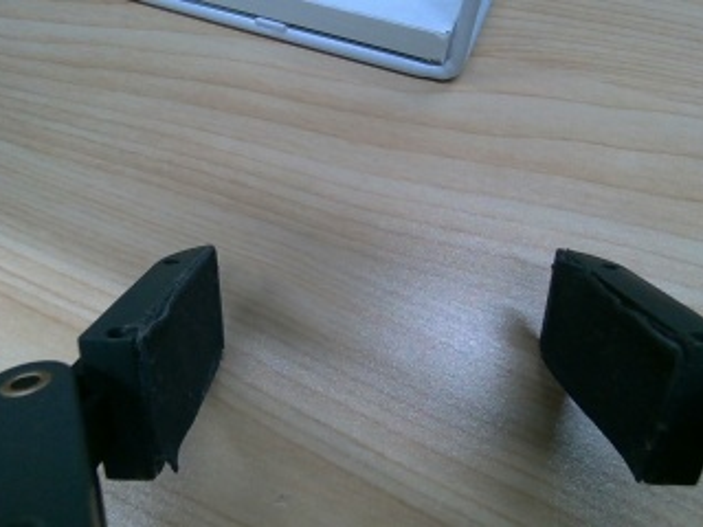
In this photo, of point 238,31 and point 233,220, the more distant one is point 238,31.
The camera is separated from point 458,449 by 10 centimeters.
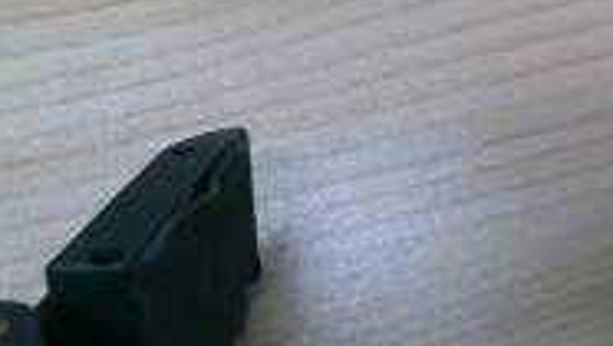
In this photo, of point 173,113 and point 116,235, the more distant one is point 173,113.
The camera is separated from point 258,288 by 11 centimeters.
